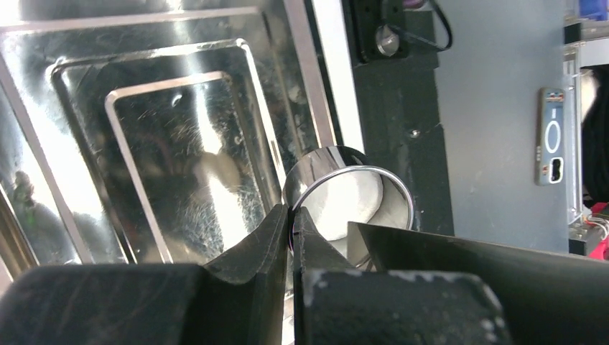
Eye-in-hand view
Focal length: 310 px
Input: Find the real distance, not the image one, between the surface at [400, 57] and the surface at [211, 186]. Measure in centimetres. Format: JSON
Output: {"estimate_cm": 23.9}
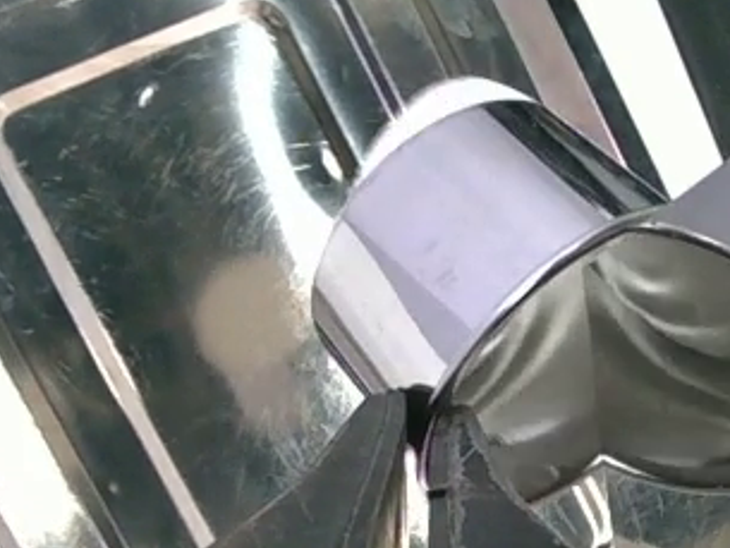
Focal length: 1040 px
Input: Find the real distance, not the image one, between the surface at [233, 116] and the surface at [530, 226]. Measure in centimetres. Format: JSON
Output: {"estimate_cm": 16.5}
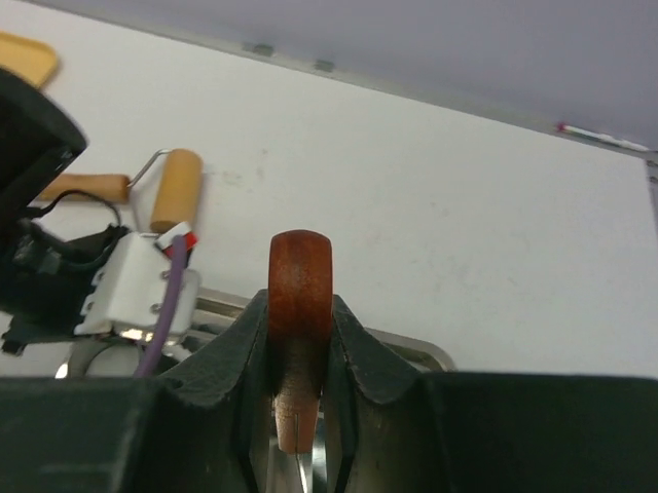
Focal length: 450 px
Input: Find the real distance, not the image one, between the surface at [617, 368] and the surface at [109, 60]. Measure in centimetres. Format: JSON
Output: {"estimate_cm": 70.1}
